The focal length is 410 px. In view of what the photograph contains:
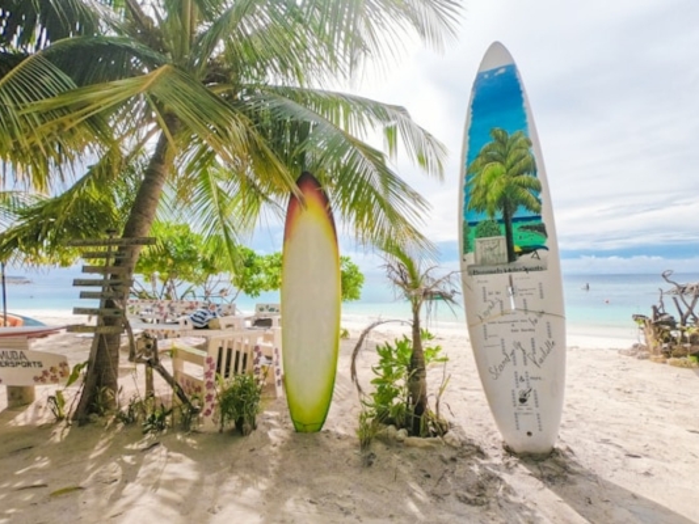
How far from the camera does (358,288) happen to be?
8.84 m

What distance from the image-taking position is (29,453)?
2.81m

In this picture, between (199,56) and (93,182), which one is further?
(93,182)

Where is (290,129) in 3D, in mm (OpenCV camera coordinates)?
(-518, -1180, 3612)

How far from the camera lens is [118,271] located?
3385mm

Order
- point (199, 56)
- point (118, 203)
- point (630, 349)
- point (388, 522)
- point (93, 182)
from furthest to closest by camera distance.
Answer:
point (630, 349), point (118, 203), point (93, 182), point (199, 56), point (388, 522)

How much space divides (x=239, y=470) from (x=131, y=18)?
12.8ft

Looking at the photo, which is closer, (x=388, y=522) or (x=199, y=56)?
(x=388, y=522)

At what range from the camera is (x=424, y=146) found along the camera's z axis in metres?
4.20

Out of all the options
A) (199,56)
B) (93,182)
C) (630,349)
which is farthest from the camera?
(630,349)

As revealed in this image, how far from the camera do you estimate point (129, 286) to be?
3.37 m

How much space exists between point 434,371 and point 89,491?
4366 millimetres

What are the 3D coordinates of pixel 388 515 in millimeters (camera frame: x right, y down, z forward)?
(205, 1308, 2084)

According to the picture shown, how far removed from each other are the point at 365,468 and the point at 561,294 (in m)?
1.95

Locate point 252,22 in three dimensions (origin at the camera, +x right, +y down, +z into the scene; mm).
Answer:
(-713, -1768, 3021)

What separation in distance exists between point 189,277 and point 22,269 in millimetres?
3216

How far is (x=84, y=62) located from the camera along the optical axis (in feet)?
10.3

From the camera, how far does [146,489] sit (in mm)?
2271

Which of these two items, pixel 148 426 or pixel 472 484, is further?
pixel 148 426

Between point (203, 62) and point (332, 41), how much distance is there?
1030 mm

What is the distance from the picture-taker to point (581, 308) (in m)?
22.6

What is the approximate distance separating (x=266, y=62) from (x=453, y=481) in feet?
11.8

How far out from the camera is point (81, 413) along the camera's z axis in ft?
10.9
